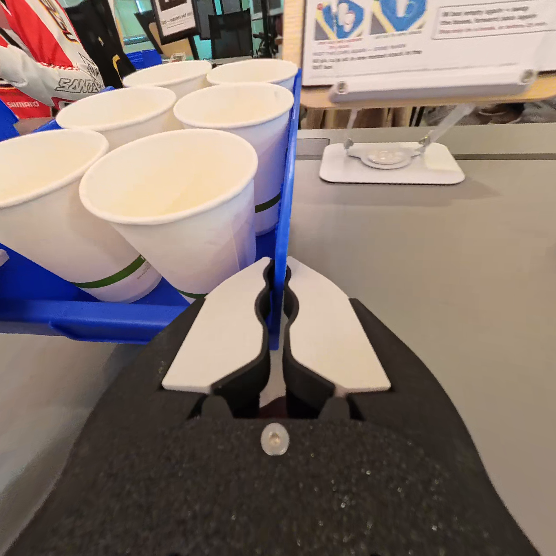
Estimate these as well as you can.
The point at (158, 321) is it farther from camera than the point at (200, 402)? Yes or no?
Yes
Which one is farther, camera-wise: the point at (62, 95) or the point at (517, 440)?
point at (62, 95)
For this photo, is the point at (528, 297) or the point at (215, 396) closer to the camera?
point at (215, 396)
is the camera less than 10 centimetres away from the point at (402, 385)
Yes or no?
Yes
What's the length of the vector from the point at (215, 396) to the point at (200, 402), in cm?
0.4
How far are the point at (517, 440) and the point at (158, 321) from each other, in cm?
24.2
